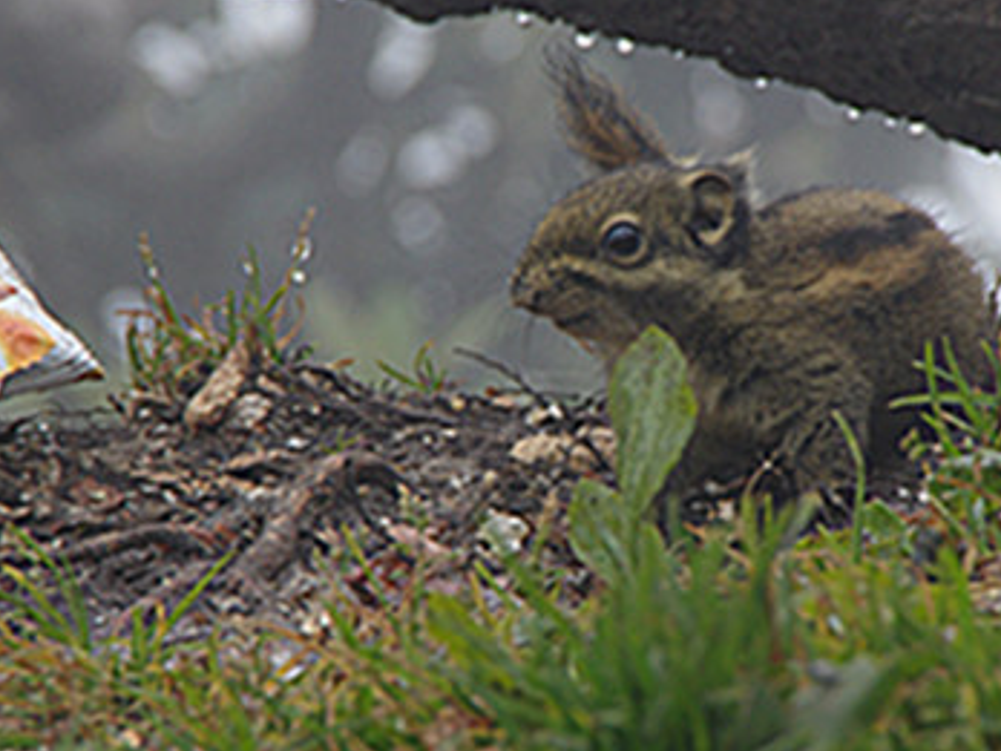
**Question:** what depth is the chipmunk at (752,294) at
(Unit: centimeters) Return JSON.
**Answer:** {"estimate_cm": 48.3}

